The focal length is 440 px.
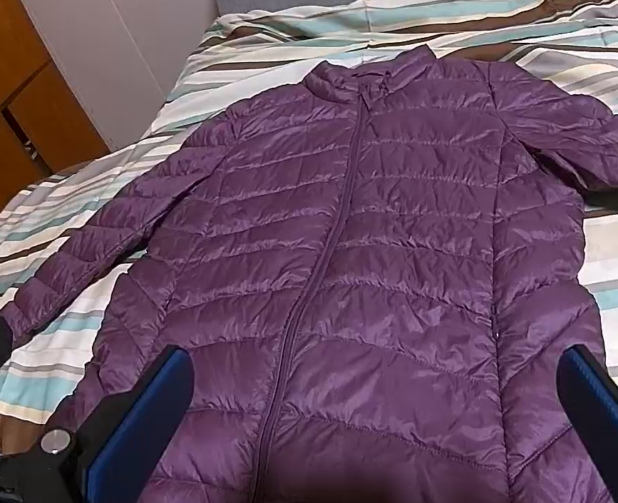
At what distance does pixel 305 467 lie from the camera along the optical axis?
0.793ft

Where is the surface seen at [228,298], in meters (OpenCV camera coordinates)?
(-0.069, 0.040, 0.367)

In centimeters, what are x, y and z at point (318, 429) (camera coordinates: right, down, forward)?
(0.3, 11.0, 25.6)

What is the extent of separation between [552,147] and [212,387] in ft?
1.16

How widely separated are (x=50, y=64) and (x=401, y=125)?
1.74m

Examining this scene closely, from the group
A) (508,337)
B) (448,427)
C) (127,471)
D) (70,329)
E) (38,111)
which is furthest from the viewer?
(38,111)

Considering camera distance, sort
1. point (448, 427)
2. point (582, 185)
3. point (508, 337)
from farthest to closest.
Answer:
point (582, 185)
point (508, 337)
point (448, 427)

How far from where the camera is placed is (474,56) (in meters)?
0.54

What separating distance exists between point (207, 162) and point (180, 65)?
3.954 feet

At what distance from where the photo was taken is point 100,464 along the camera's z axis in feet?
0.23

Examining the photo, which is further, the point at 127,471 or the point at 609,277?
the point at 609,277

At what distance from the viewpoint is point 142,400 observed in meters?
0.09

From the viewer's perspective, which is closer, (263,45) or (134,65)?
(263,45)

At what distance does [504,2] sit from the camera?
0.84 m

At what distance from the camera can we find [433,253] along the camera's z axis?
0.33m

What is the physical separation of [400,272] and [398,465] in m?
0.15

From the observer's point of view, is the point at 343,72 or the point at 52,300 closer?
the point at 52,300

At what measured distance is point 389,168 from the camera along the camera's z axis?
0.44 m

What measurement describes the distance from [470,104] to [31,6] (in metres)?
1.84

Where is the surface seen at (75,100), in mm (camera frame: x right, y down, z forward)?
(-1059, -639, 1669)

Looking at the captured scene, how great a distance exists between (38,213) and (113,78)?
1.10 m

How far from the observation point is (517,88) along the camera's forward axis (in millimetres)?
431

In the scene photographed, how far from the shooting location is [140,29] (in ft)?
4.68
